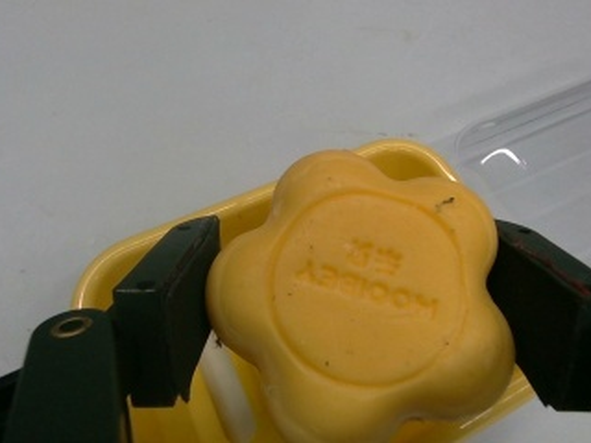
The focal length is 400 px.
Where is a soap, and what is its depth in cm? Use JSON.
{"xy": [353, 309], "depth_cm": 7.0}
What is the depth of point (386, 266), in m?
0.071
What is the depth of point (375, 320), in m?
0.069
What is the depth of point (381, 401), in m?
0.065
